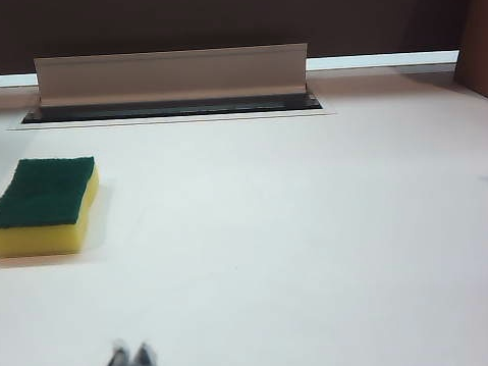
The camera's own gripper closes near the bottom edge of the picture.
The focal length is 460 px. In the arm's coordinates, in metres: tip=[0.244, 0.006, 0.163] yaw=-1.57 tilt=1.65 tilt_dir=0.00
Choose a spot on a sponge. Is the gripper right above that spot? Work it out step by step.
Sponge: at (40, 217)
Spot straight below the gripper: below the image
Offset right in the image ~ -0.106 m
Offset up in the image ~ 0.222 m
Image right, in the arm's axes = (cos(yaw), sin(yaw)) = (cos(-1.57), sin(-1.57)) = (0.001, -1.000)
Image up, in the arm's axes = (-sin(yaw), cos(yaw)) = (1.000, 0.001)
Move = offset right * image right + offset up * image up = -0.106 * (0.001, -1.000) + 0.222 * (1.000, 0.001) = (0.222, 0.106) m
New position = tip + move = (0.244, 0.006) + (0.222, 0.106) = (0.466, 0.112) m
Length of the move = sqrt(0.222**2 + 0.106**2) = 0.246 m
Lined up (within 0.02 m)? 0.246 >= 0.02, so no
